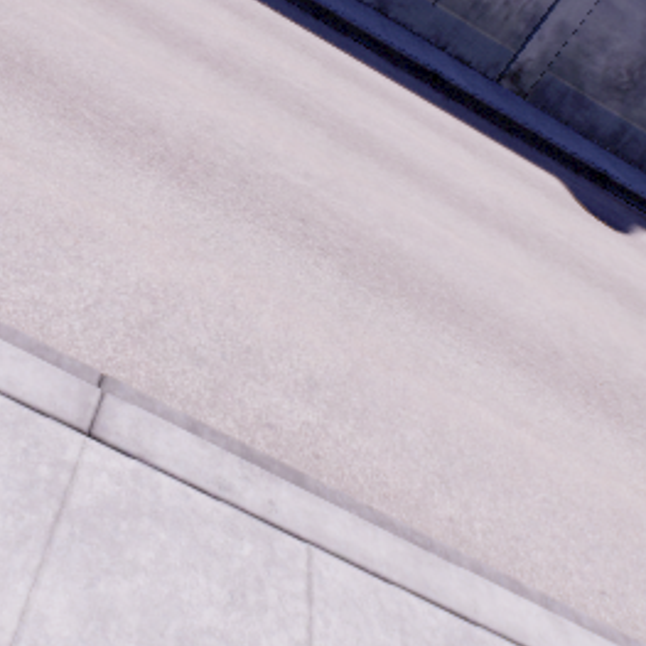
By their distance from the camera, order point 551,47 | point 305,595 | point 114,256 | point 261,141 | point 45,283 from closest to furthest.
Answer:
point 305,595 < point 45,283 < point 114,256 < point 261,141 < point 551,47

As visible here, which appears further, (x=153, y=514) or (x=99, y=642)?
(x=153, y=514)

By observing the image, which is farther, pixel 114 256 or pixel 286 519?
pixel 114 256

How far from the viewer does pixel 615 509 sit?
23.3 feet

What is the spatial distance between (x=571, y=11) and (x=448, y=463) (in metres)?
19.7

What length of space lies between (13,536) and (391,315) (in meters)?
4.70

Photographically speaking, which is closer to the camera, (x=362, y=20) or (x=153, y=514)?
(x=153, y=514)

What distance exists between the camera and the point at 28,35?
7554mm

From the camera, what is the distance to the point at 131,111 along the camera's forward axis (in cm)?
759

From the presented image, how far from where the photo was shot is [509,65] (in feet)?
74.9

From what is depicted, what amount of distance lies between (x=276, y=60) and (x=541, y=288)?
17.9 ft

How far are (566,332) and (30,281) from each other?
6856mm

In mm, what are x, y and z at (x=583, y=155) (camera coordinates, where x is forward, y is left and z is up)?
(20451, -6588, 4382)

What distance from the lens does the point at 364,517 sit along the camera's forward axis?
16.3 feet

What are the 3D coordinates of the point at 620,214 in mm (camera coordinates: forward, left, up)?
(18108, -6529, 2530)

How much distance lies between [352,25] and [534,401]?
12569mm

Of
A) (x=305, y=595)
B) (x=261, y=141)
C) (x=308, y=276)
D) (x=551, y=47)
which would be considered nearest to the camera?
(x=305, y=595)

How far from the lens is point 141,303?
5.33 meters

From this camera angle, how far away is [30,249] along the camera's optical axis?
5.04 meters

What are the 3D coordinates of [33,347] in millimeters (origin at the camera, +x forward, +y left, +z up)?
(4321, 1620, -124)

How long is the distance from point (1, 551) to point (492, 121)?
17.4m

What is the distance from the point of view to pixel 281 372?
18.7ft

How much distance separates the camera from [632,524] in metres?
7.07
